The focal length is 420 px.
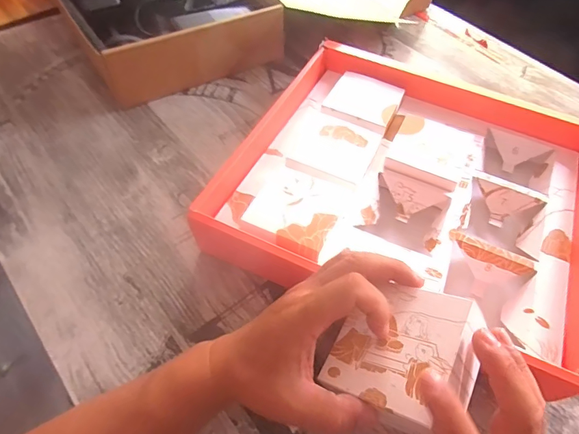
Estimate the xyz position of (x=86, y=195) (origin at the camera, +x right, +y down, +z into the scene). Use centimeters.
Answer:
(-23.2, -2.5, 50.6)

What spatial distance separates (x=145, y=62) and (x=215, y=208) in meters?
0.26

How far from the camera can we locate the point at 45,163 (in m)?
0.54

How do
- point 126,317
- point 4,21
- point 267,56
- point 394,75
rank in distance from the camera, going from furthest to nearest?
point 4,21, point 267,56, point 394,75, point 126,317

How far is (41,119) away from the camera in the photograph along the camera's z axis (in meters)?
0.59

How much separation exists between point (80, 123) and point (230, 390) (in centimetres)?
45.1

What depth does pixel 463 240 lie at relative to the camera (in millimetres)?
421

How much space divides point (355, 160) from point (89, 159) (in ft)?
1.07

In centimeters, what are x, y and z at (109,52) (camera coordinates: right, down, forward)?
(-21.7, -20.1, 53.2)

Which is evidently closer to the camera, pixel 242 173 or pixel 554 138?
pixel 242 173

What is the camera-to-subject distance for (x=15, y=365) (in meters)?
1.14

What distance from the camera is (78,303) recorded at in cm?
42.8

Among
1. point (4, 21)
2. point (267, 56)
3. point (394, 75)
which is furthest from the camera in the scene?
point (4, 21)

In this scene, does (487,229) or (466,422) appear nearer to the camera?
(466,422)

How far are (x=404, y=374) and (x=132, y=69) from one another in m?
0.51

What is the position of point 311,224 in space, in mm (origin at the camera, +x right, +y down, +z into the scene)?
(22, 7, 412)

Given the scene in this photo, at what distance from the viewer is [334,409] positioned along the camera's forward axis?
25.9 centimetres

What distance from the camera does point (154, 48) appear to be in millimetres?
557

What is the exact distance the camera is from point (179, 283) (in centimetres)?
44.0

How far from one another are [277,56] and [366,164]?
0.28 m

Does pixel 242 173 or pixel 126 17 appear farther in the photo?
pixel 126 17

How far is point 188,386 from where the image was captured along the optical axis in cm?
29.8

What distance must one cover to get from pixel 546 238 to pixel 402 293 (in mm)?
230
